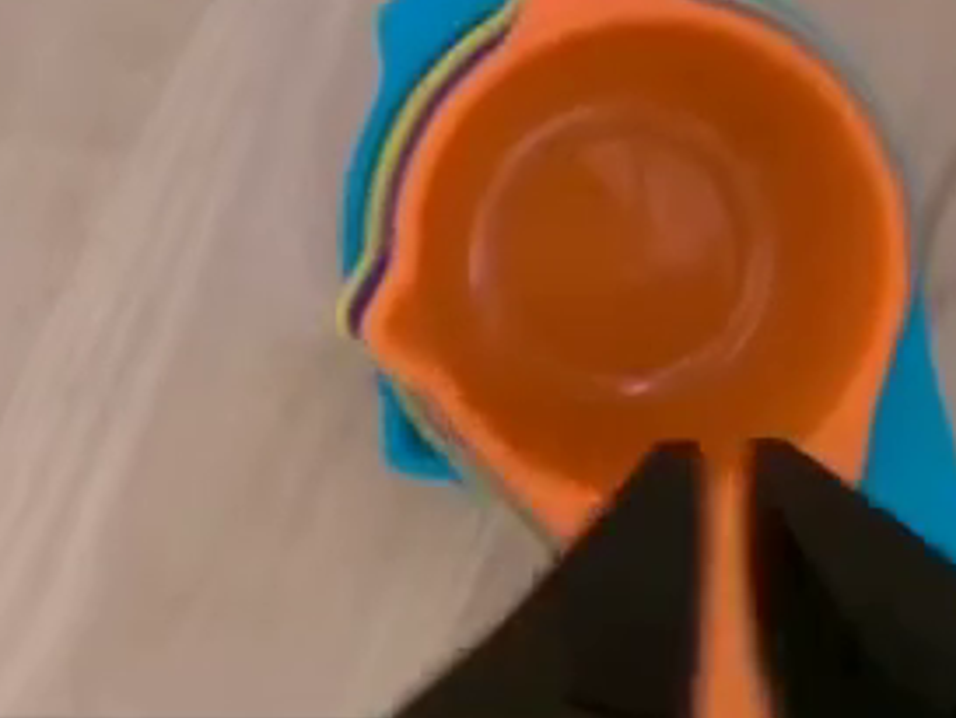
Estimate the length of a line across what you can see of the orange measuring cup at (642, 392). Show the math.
Physical size ~ 7.0 cm
Endpoints: (362, 335), (866, 438)
Size in the image = sqrt((866 - 362)**2 + (438 - 335)**2) = 514 px
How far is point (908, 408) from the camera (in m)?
0.223
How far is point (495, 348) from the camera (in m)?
0.169
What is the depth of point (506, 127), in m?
0.161
